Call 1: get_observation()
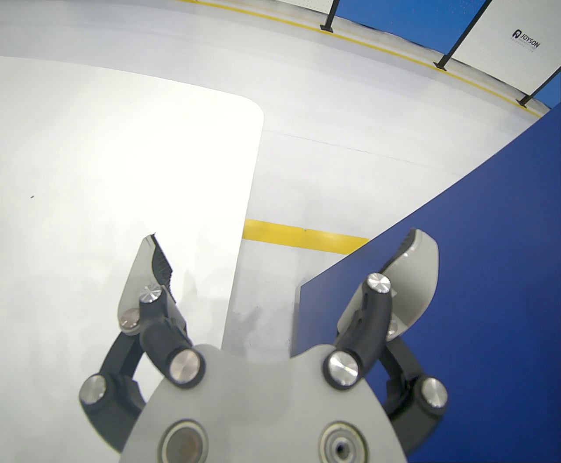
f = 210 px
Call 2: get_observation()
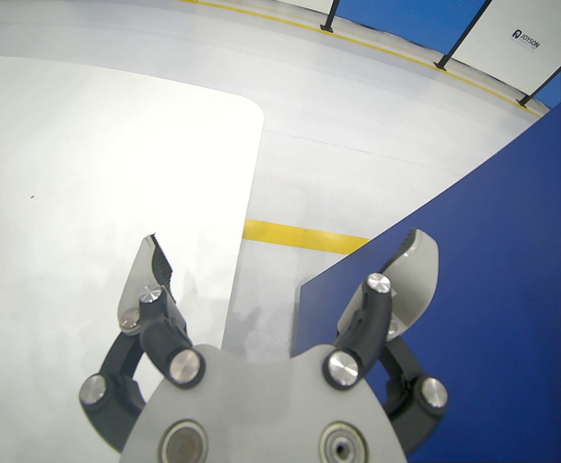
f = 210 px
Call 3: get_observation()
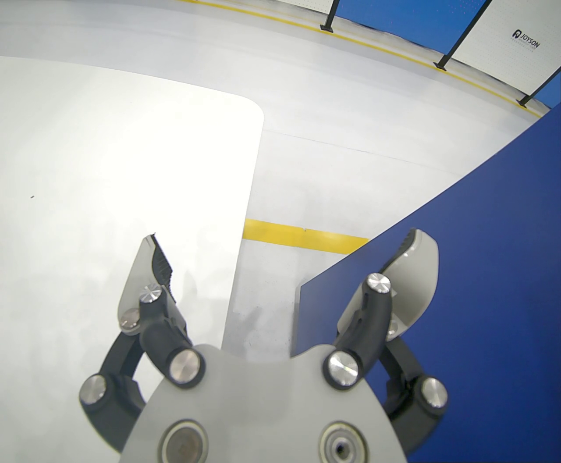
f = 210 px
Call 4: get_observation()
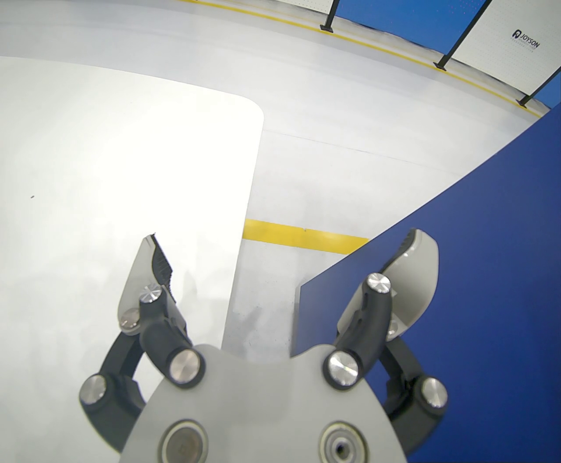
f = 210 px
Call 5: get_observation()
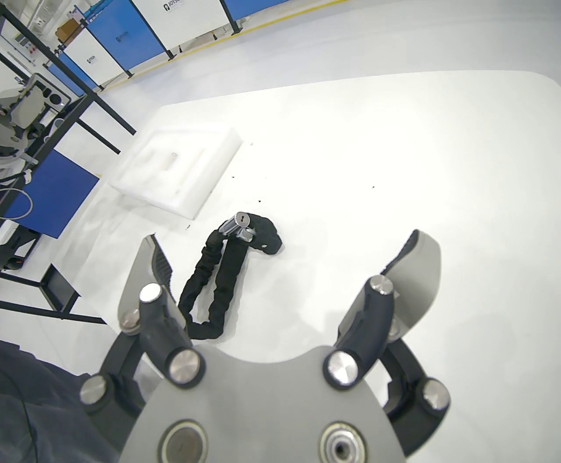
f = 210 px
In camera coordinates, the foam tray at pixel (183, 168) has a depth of 0.43 metres.
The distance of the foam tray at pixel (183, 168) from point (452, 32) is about 1.93 metres.
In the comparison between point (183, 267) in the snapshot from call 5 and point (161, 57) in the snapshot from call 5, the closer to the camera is point (183, 267) in the snapshot from call 5.
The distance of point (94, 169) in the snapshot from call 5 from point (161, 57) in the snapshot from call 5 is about 2.55 metres.
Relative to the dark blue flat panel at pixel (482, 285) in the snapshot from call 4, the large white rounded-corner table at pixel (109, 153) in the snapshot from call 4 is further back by 0.09 metres.
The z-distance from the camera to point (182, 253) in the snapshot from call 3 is 0.22 metres.
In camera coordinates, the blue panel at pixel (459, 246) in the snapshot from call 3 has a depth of 0.20 metres.
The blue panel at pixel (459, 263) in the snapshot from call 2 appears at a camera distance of 0.20 metres.
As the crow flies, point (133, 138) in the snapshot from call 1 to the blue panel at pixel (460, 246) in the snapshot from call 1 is 0.40 metres.
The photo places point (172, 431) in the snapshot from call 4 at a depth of 0.05 metres.
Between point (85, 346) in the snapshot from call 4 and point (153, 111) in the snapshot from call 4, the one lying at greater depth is point (153, 111) in the snapshot from call 4.
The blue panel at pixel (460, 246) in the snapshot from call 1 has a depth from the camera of 0.20 metres.
